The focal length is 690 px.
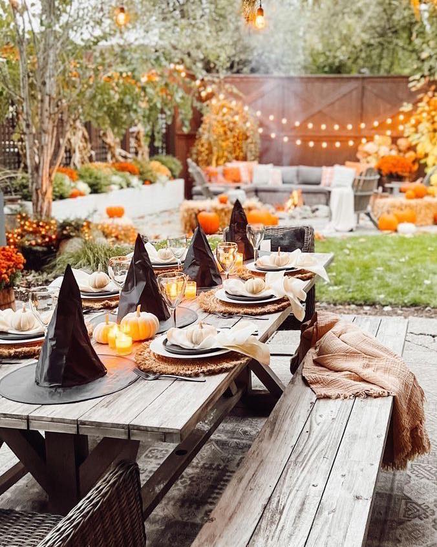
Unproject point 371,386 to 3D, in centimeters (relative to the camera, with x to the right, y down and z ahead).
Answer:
(61, 45, 278)

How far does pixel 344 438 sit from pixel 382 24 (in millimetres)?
15284

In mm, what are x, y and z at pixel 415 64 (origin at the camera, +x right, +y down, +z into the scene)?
(4046, -4284, 14234)

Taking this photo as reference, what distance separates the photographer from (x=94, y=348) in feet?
7.71

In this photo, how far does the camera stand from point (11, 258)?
489 cm

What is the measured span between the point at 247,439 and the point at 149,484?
1.00m

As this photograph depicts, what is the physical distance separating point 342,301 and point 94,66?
3.91m

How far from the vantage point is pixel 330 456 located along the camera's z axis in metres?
2.25

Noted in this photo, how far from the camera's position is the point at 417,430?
2.81 meters

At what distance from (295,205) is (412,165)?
3.32 meters

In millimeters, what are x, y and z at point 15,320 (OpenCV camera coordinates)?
(-704, 162, 2406)

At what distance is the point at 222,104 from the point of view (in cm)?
1388

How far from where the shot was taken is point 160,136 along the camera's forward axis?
32.3 ft

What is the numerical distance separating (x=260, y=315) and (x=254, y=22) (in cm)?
211

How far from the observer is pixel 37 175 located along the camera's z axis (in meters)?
7.48

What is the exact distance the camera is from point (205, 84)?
1462 cm

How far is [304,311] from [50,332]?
3.63ft

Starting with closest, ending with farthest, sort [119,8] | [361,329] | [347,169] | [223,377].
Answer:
[223,377] → [361,329] → [119,8] → [347,169]

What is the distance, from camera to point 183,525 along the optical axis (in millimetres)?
2650

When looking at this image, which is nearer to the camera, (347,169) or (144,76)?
(144,76)

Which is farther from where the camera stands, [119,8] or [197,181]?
[197,181]

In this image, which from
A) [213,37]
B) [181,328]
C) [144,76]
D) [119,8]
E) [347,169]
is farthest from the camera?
[347,169]

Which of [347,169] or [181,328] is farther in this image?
[347,169]
